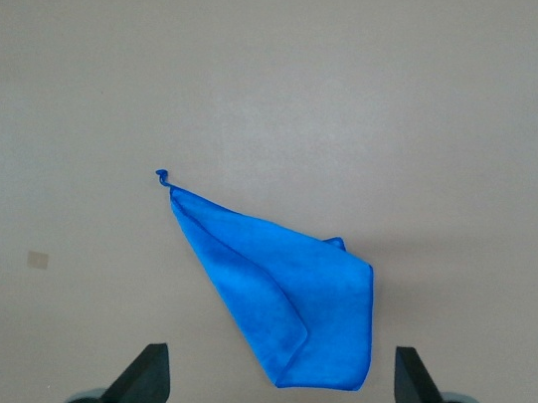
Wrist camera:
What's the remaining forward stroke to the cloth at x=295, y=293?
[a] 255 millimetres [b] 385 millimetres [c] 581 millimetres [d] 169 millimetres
b

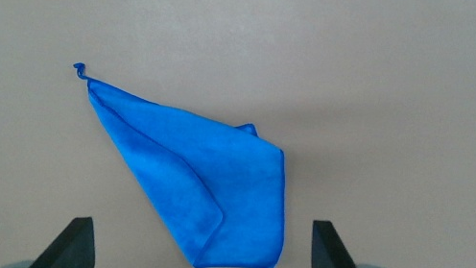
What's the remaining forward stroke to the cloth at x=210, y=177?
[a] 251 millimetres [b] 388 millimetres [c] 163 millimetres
b

